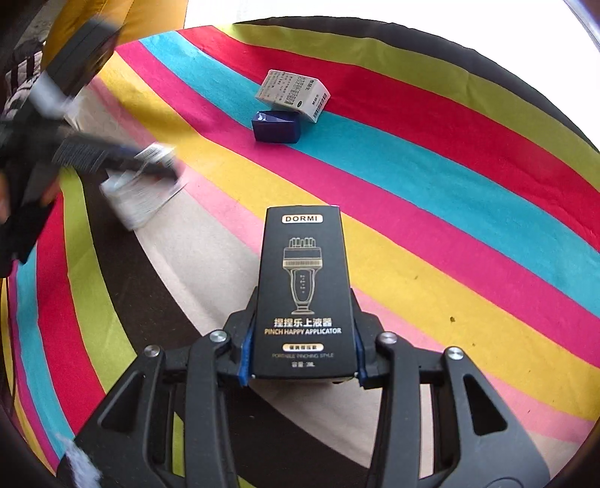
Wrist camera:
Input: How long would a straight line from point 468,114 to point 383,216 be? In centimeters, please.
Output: Around 13.9cm.
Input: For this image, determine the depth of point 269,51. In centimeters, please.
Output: Around 25.5cm.
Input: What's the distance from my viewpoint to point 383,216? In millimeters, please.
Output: Around 155mm.
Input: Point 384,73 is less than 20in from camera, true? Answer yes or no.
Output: Yes.
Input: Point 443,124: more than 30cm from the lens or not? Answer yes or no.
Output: No.
